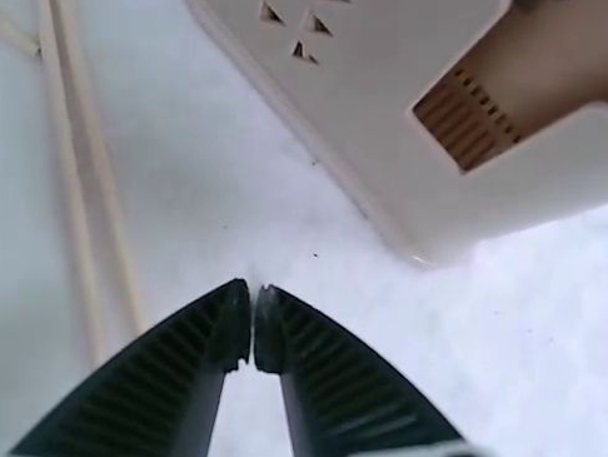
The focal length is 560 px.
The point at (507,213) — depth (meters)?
0.148 meters
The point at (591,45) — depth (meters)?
0.105 meters
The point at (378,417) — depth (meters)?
0.091 meters
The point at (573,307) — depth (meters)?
0.216 meters
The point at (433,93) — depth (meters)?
0.142 meters
